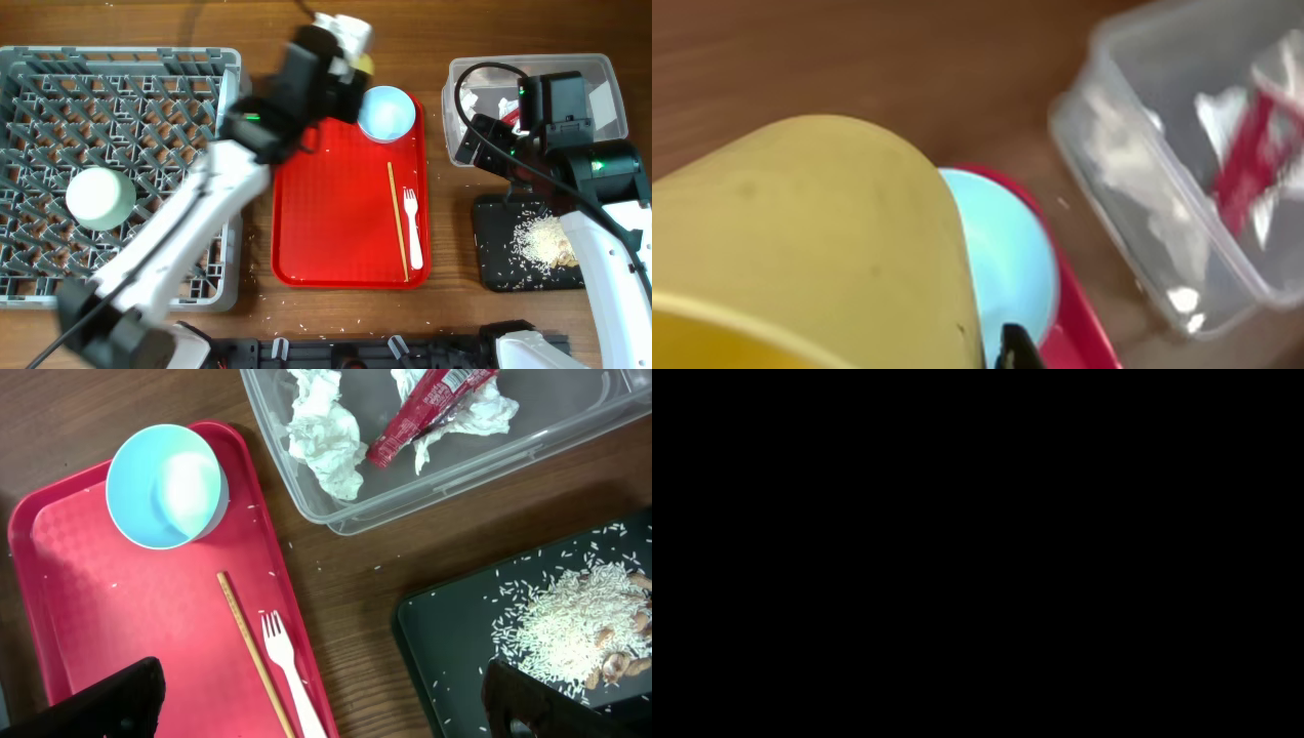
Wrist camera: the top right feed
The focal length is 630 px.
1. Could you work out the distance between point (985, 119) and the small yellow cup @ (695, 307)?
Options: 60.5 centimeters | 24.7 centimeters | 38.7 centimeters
38.7 centimeters
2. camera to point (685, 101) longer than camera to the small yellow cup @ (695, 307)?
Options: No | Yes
Yes
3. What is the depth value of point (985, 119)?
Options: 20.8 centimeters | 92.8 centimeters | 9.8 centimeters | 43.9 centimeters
43.9 centimeters
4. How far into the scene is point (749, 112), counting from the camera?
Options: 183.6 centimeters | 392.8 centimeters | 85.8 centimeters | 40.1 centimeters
40.1 centimeters
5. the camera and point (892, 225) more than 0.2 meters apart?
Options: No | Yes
No
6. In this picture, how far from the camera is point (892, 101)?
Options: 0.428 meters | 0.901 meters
0.428 meters
